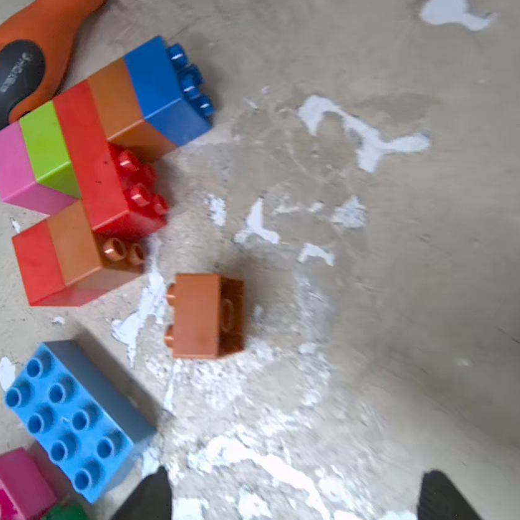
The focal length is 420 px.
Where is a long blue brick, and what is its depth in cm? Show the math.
Location: (91, 432)
Edges: (26, 364), (127, 472)
Apparent size = √((127 - 26)² + (472 - 364)²) = 148 px
Actual size ≈ 6.5 cm
Distance from the camera = focal length · actual size / apparent size = 420 · 6.5 / 148 = 18.4 cm
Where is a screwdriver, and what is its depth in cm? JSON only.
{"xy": [21, 62], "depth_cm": 20.2}
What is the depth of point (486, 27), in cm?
18.4
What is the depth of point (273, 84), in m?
0.202
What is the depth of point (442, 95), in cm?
18.5
